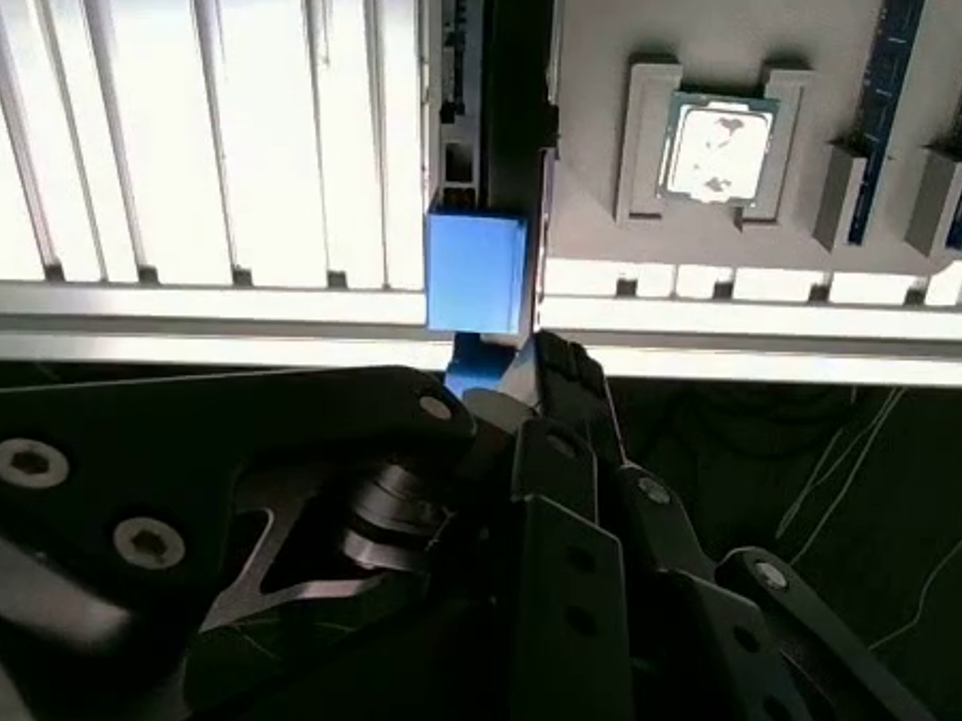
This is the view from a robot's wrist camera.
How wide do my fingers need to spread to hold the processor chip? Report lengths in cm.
About 3.5 cm
